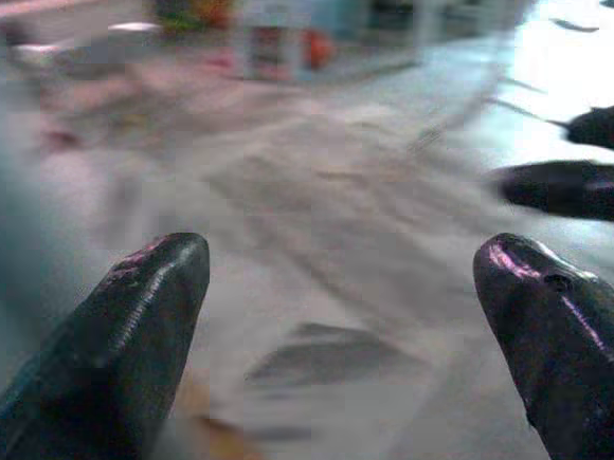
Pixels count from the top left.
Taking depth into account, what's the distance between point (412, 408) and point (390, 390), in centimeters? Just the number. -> 5.4
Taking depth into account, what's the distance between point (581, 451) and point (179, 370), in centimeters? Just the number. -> 7.1
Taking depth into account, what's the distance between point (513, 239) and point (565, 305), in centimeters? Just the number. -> 4.0
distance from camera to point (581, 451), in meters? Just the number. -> 0.064
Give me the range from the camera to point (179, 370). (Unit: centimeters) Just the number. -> 8.7
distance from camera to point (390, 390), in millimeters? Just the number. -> 878
